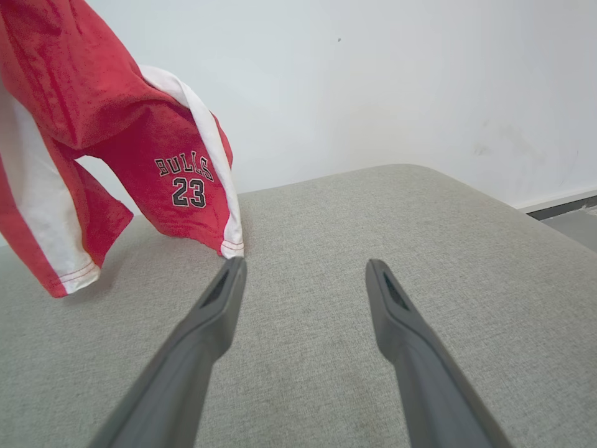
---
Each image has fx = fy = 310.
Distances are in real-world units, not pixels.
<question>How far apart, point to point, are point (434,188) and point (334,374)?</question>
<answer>296 mm</answer>
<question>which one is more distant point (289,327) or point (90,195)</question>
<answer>point (90,195)</answer>
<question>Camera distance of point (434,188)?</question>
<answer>400 mm</answer>
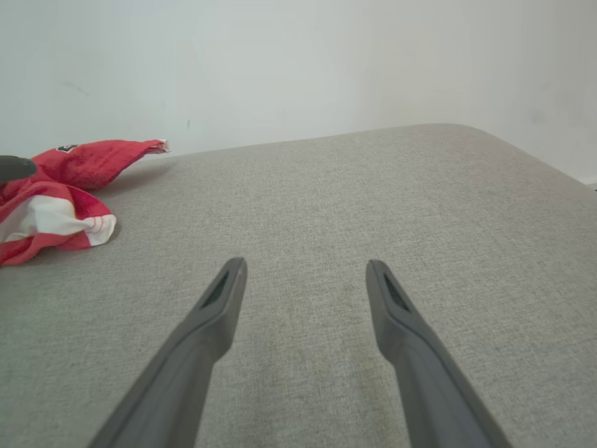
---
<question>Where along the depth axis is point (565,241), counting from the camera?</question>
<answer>213 mm</answer>
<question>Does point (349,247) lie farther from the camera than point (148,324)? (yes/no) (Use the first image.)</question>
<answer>yes</answer>
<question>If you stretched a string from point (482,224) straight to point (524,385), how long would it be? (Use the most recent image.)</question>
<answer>123 mm</answer>
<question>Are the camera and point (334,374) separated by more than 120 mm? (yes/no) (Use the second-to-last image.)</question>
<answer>yes</answer>
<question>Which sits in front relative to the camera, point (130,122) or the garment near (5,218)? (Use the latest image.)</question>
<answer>the garment near (5,218)</answer>
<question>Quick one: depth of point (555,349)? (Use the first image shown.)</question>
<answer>187 mm</answer>
